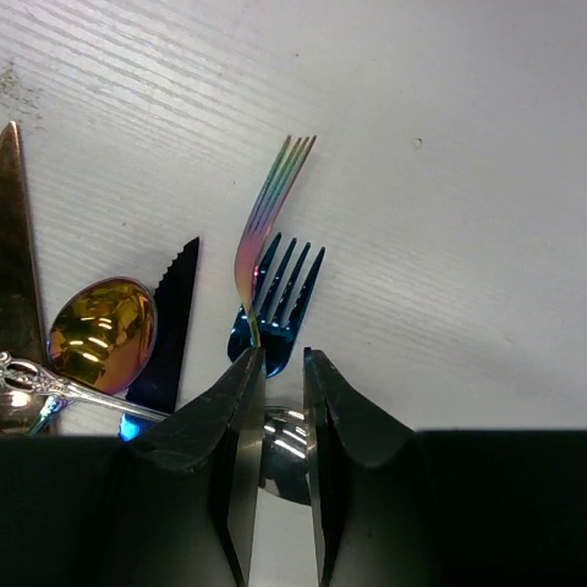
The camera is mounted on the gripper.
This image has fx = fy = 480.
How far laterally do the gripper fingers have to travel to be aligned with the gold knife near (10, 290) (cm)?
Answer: 9.5 left
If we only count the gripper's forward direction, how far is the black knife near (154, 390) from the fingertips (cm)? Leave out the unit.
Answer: 0.6
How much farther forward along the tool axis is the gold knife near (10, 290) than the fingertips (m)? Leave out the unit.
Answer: 0.027
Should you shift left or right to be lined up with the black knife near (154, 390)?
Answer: left
